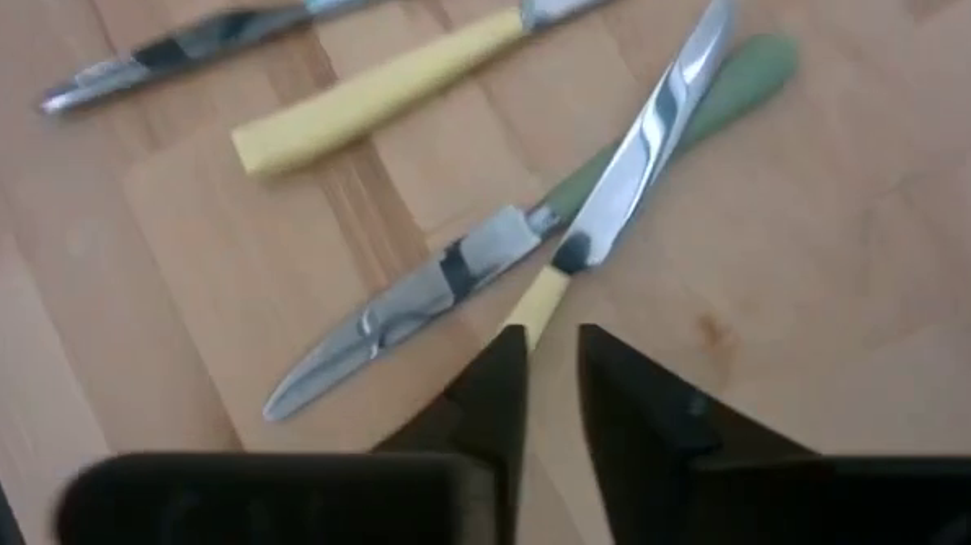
How far apart sideways are the gripper tips and the green-handled knife at x=741, y=70, and in what direction?
Right by 2.8 inches

Along the gripper's own up/down axis, how far is the green-handled knife at x=741, y=70 from the gripper's pointing line?
Up by 2.0 inches

How deep is the green-handled knife at x=741, y=70 relative to the fingertips, in the gripper's pointing direction?
3.5 inches

